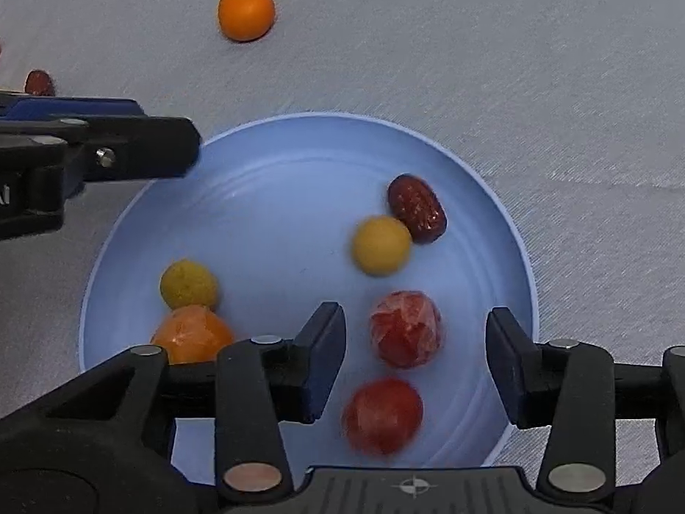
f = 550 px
1. In the picture, if the orange fruit at x=247, y=6 slid a little to the right, would the sideways gap between the orange fruit at x=247, y=6 and the red fruit at x=406, y=321 widen?
[a] yes
[b] no
b
2. If a scanner read this picture from top to bottom, which of the orange fruit at x=247, y=6 or the red fruit at x=406, y=321 would get scanned first?
[a] the red fruit
[b] the orange fruit
b
3. If the photo is flipped horizontally, on which side of the red fruit at x=406, y=321 would the orange fruit at x=247, y=6 appear: right or left?
[a] left
[b] right
b
4. Rotate this image 180 degrees: would the small yellow fruit at x=382, y=242 then appear higher than the red fruit at x=406, y=321?
[a] no
[b] yes
a
5. With a depth crop keeping only points farther than some threshold, which of the red fruit at x=406, y=321 or the orange fruit at x=247, y=6 could be kept while the other is removed?
[a] the red fruit
[b] the orange fruit
b
